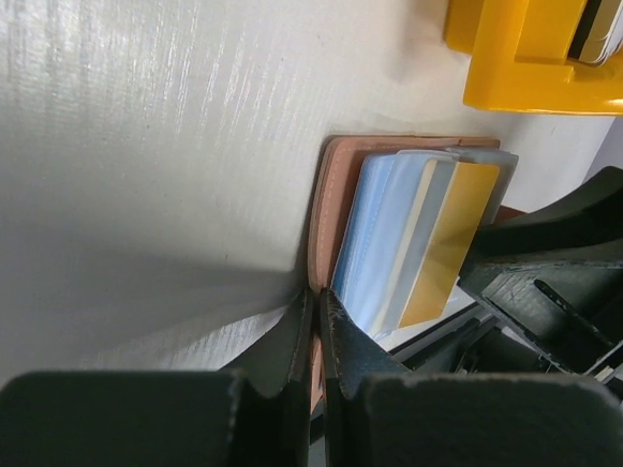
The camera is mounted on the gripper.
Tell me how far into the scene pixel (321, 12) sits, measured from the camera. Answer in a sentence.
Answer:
From where the picture was taken, pixel (321, 12) is about 10.0 centimetres away.
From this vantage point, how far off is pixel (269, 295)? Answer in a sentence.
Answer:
The distance from the camera to pixel (269, 295) is 13.5 centimetres.
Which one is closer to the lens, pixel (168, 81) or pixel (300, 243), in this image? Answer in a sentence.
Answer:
Comparing pixel (168, 81) and pixel (300, 243), the smaller distance from the camera belongs to pixel (168, 81).
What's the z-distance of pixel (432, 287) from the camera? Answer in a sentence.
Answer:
The estimated depth of pixel (432, 287) from the camera is 20.5 centimetres.
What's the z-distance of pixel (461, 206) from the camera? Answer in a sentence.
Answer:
Relative to the camera, pixel (461, 206) sits at a depth of 18.5 centimetres.
